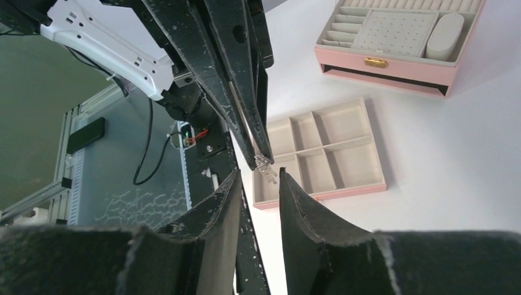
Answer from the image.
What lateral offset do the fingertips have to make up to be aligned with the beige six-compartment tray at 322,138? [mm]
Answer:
Right by 113 mm
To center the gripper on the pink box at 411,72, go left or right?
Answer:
Right
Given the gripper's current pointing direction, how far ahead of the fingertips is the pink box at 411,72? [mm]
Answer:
About 275 mm
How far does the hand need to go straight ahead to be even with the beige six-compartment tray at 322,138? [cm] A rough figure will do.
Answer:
About 24 cm
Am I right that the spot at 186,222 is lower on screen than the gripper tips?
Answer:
Yes
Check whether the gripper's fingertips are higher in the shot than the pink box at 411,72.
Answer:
No
